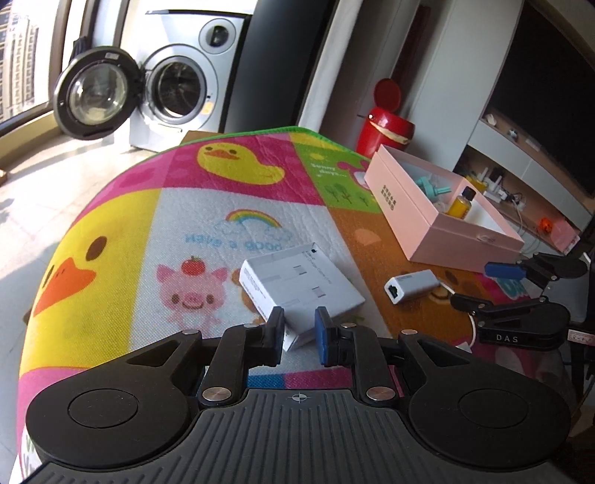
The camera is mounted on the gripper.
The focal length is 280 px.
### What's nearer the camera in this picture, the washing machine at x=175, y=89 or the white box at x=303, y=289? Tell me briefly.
The white box is closer to the camera.

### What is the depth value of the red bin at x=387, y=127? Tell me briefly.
Depth: 116.8 centimetres.

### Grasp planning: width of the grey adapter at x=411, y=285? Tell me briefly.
The grey adapter at x=411, y=285: about 2.2 centimetres.

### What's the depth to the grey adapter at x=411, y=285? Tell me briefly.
23.4 centimetres.

